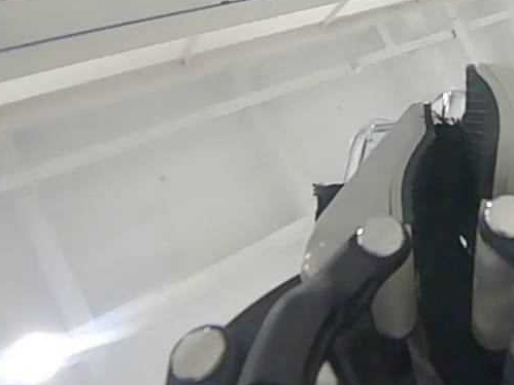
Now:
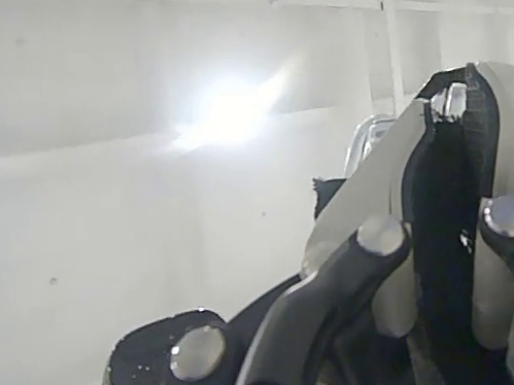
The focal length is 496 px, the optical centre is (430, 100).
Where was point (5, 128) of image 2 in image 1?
[169, 256]
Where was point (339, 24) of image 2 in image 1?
[418, 63]
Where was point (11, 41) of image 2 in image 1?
[151, 181]
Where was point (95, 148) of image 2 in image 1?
[246, 250]
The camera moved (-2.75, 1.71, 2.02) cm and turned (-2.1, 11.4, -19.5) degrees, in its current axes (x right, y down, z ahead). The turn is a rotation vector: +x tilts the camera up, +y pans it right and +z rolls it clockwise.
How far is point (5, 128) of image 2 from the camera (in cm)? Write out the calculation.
In image 1: (169, 256)
Lens distortion: too large to triangulate
Depth ≈ 244.2 cm
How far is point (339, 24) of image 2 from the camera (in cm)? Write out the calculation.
In image 1: (418, 63)
Lens distortion: small
With the camera's turn undone = (418, 63) rotated by (2.1, -11.4, 19.5) degrees = (336, 25)
Shift in x = 336 − 339 = -3 px, too small to triangulate
Depth ≈ 398.1 cm
